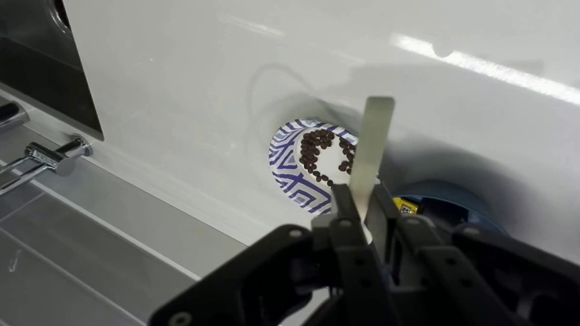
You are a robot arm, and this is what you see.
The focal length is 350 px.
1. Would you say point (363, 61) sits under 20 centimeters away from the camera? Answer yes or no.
No.
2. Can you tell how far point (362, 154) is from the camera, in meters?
0.152
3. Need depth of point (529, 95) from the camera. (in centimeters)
30.4
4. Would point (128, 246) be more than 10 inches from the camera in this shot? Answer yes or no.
Yes.
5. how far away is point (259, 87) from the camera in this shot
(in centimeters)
44.3
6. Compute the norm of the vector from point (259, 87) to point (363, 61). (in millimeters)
141
